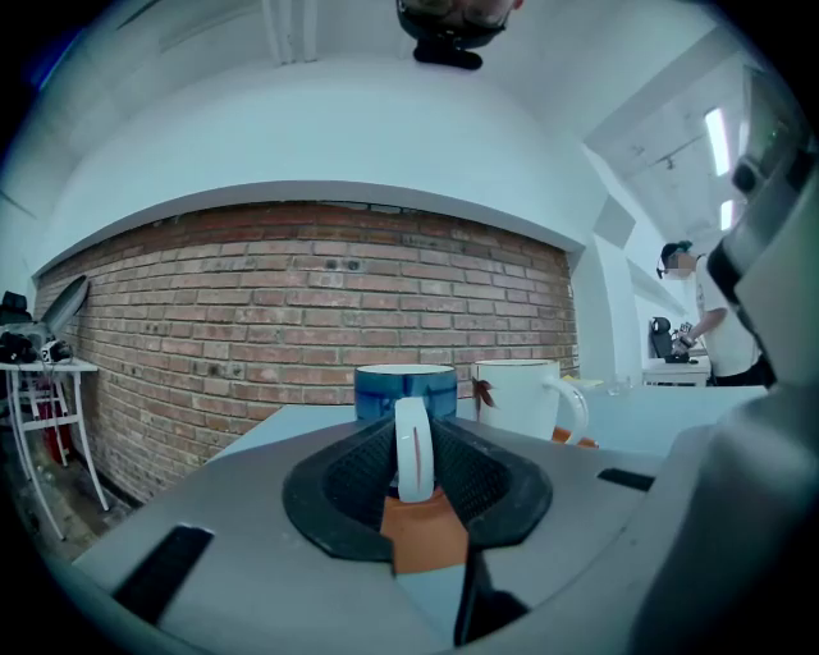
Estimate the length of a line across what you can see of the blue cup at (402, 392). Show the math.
True size ≈ 6.5 cm
Edge pixels: (355, 392), (457, 392)
Size in pixels = 457 - 355 = 102 px
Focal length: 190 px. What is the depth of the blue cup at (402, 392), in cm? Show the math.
Depth = focal length · true size / size in pixels = 190 · 6.5 / 102 = 12.1 cm
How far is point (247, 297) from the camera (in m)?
0.49
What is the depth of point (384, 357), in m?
0.57
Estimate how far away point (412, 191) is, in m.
0.53
